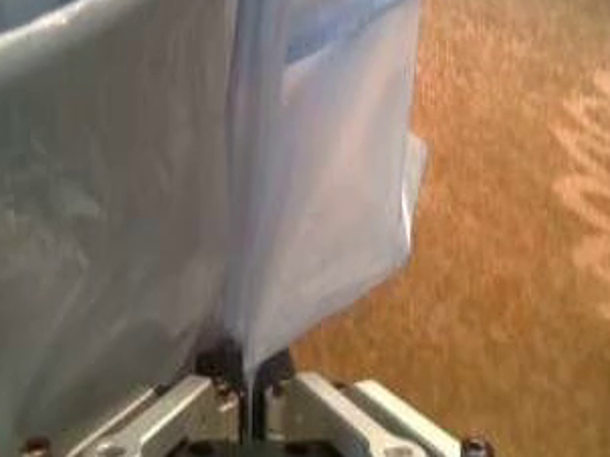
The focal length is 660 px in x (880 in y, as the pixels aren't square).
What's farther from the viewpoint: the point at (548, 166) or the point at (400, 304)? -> the point at (548, 166)
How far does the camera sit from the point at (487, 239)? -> 48cm
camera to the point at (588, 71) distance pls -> 62cm
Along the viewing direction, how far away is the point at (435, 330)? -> 43cm
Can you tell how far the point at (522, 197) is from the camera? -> 51cm
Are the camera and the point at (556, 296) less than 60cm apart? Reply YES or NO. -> YES
